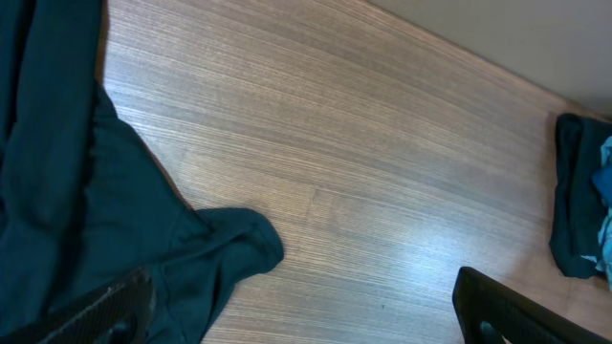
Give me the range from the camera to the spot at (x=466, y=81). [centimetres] Close to 48.8 centimetres.
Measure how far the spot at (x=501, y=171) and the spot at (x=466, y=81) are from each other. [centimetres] That's roughly 15.4 centimetres.
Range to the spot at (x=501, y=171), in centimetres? The camera is 49.3 centimetres from the spot at (x=501, y=171).
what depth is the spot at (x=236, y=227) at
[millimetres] That's 353 millimetres.
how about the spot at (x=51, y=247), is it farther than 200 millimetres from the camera yes
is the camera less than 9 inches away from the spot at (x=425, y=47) no
